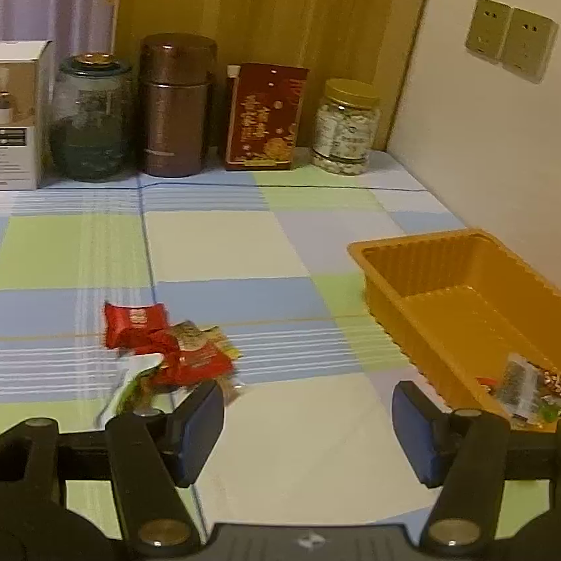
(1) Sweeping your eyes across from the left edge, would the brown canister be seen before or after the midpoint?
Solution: before
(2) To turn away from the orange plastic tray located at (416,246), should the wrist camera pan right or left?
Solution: left
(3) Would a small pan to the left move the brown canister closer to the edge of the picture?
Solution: no
